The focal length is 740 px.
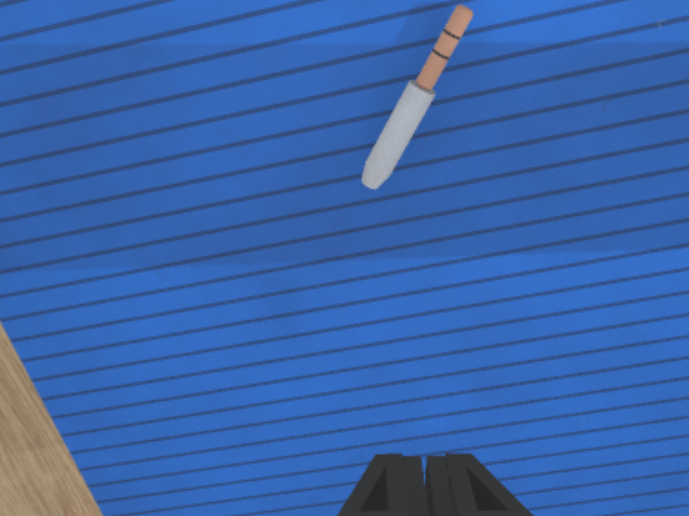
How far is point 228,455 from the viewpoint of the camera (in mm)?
350

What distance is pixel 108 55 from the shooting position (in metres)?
0.257

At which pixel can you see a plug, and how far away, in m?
(413,104), 0.252 m

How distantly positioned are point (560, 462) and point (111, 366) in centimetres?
20.8

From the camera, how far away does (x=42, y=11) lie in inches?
9.83

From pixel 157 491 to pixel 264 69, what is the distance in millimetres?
218

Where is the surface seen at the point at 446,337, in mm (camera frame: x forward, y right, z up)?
(312, 43, -33)

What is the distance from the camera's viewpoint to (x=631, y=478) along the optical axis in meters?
0.349

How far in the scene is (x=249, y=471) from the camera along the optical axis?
0.355 metres

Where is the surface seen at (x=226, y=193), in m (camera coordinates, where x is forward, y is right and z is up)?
(0.282, -0.046, 0.025)

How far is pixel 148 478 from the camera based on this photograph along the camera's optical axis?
359 mm

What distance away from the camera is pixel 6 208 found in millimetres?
288

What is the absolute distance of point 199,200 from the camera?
11.18 inches
